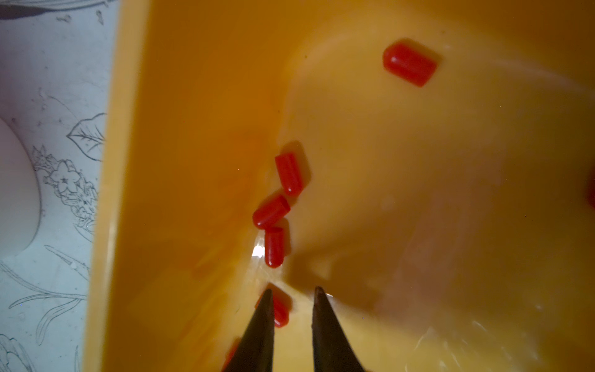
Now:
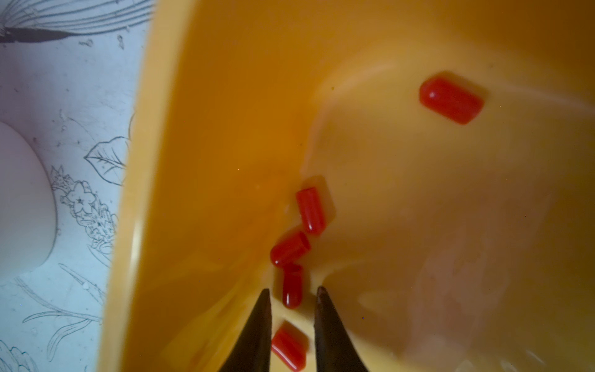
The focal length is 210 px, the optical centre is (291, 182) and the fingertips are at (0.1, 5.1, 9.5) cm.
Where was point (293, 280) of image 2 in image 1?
[275, 240]
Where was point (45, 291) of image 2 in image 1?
[32, 274]
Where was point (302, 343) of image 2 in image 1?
[286, 302]
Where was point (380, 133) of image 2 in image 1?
[350, 97]
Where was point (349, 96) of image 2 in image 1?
[321, 64]
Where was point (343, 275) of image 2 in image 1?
[321, 235]
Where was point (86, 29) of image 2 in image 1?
[64, 5]
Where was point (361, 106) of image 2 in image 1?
[332, 73]
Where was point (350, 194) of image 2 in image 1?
[325, 157]
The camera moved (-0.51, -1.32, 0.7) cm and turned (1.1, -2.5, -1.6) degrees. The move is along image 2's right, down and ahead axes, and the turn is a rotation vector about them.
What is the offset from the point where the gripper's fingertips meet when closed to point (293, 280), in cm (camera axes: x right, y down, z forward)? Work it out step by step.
Match in image 1: (275, 240)
Lens distortion: small
With the camera's turn undone = (275, 240) rotated by (-1.1, 2.5, 1.6) degrees = (282, 244)
Disparity in y = 244 - 280 = -36 px
Pixels from centre = 244 - 182 = 62 px
Depth = (focal length * move down - pixels from centre * move ahead) / disparity = (210 * (-1.32) - 62 * 0.7) / (-36) = (-277.2 - 43.4) / (-36) = -320.6 / (-36) = 8.9 cm
Right of the camera: about 0.1 cm
Down from the camera: about 3.9 cm
From the fingertips = (right, down, depth) - fingertips = (0.1, 3.9, 8.9) - (0.1, 5.1, 9.5) = (0.0, -1.2, -0.6) cm
Between the fingers? maybe
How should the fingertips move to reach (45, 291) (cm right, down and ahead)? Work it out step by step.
Match in image 1: (32, 274)
Lens distortion: small
With the camera's turn undone = (32, 274) rotated by (-1.1, 2.5, 1.6) degrees = (50, 267)
Disparity in y = 267 - 291 = -24 px
Pixels from centre = 267 - 182 = 85 px
Depth = (focal length * move down - pixels from centre * move ahead) / disparity = (210 * (-1.32) - 85 * 0.7) / (-24) = (-277.2 - 59.5) / (-24) = -336.7 / (-24) = 14.0 cm
Right of the camera: about -16.4 cm
Down from the camera: about 6.8 cm
From the fingertips = (right, down, depth) - fingertips = (-16.4, 6.8, 14.0) - (0.1, 5.1, 9.5) = (-16.5, 1.7, 4.5) cm
Between the fingers? no
